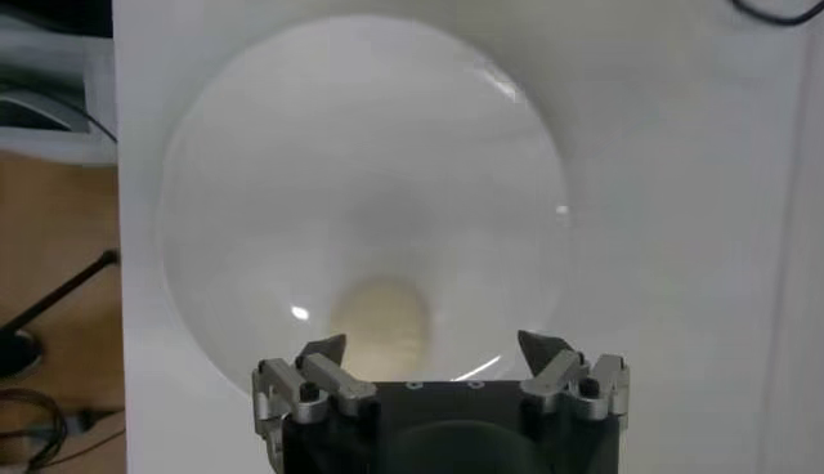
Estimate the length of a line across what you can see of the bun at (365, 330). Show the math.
True span ≈ 8.0 cm
Endpoints: (331, 330), (428, 330)
Span in the image = 428 - 331 = 97 px
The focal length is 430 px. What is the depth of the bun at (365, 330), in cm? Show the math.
Depth = focal length · true span / span in the image = 430 · 8.0 / 97 = 35.5 cm
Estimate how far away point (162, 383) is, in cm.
33.7
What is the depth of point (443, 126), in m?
0.340
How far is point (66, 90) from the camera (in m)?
0.795
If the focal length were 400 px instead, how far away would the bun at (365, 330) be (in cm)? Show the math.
Depth = focal length · true span / span in the image = 400 · 8.0 / 97 = 33.0 cm
